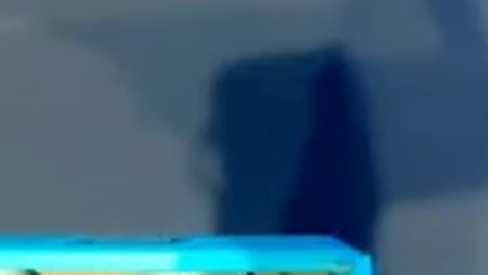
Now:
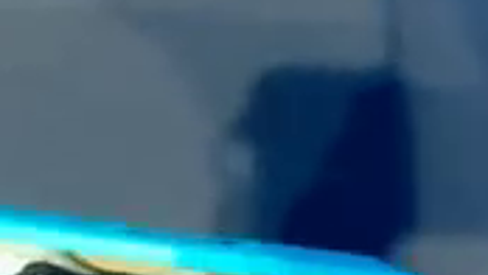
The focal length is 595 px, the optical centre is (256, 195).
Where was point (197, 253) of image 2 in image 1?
[151, 256]
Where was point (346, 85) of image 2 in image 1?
[294, 71]
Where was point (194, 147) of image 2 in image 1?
[150, 151]
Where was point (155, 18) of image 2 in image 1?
[98, 28]
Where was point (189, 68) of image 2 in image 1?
[136, 74]
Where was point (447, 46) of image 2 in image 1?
[392, 19]
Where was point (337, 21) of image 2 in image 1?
[279, 7]
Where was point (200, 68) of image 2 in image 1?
[147, 72]
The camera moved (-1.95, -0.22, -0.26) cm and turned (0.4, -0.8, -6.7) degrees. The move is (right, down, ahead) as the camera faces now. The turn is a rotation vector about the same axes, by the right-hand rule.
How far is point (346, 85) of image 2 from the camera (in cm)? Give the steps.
Same point in image 1: (294, 71)
Lens distortion: small
With the camera's turn undone = (294, 71) rotated by (-0.4, 0.8, 6.7) degrees = (316, 81)
Parallax in x = 316 − 346 = -30 px
Pixels from centre = 316 − 256 = 60 px
Depth = (focal length × move right − pixels from centre × move ahead) ÷ parallax = (595 × (-1.95) − 60 × (-0.26)) ÷ (-30) = (-1160.25 − (-15.6)) ÷ (-30) = -1144.65 ÷ (-30) = 38.2 cm
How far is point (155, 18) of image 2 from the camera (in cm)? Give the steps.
Same point in image 1: (98, 28)
Lens distortion: too large to triangulate
Estimated depth ≈ 38.0 cm
